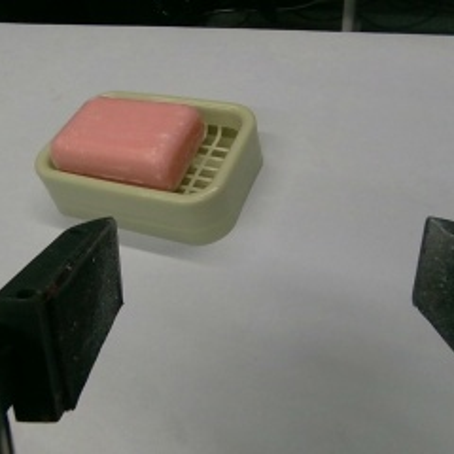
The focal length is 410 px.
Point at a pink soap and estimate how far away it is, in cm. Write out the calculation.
Pixel: (127, 140)
Opposite edges: (62, 128), (196, 151)
Apparent size = √((196 - 62)² + (151 - 128)²) = 136 px
Physical size ≈ 7.9 cm
Distance = focal length × physical size / apparent size = 410 × 7.9 / 136 = 23.8 cm
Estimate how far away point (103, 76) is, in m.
0.36
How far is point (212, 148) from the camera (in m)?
0.25
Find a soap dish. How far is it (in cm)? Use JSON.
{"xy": [188, 214], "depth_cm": 21.1}
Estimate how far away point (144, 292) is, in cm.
21.4
